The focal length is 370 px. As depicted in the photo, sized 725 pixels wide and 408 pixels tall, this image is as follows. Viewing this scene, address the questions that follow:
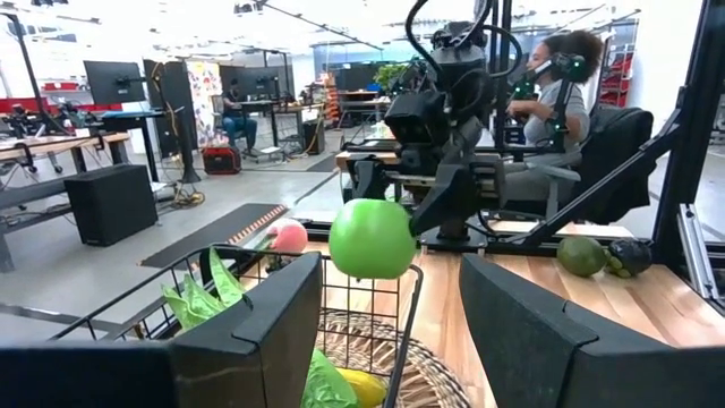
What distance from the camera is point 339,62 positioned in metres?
5.376

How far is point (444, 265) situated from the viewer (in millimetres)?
679

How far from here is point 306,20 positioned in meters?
5.181

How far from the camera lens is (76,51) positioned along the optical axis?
4.486 m

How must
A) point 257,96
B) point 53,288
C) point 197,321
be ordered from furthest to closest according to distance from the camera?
point 257,96 > point 53,288 > point 197,321

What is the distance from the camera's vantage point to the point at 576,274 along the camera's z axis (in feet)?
2.063

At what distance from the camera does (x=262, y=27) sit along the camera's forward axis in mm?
5279

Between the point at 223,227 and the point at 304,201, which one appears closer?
the point at 223,227

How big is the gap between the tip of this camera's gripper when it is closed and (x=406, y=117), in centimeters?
28.2

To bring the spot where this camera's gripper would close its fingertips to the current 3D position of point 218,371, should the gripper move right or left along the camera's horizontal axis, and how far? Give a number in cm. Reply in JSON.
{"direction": "left", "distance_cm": 2.8}

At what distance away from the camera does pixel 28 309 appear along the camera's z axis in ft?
7.000

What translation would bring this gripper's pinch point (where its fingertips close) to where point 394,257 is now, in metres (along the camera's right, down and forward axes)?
(0.014, 0.023, 0.193)

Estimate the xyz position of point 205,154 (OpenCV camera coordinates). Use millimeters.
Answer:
(-2327, -765, 5346)

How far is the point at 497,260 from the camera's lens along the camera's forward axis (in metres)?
0.692

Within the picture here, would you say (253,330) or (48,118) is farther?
(48,118)

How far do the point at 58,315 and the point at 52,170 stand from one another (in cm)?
220.2

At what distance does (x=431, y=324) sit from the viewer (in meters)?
0.514

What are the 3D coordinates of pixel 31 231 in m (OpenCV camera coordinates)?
(-3.078, 0.228, 3.349)

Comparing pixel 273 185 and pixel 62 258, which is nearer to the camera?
pixel 62 258

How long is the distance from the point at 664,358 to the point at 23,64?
4.964m

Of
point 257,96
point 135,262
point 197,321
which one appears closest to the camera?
point 197,321

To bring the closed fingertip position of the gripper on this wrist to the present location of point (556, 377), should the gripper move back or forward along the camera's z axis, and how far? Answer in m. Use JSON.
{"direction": "back", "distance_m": 0.048}

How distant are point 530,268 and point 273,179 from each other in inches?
179.60

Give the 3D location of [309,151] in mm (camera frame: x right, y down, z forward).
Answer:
(-890, -902, 5948)

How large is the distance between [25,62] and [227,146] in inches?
90.59

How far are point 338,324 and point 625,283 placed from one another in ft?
1.564

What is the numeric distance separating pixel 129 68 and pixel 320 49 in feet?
8.409
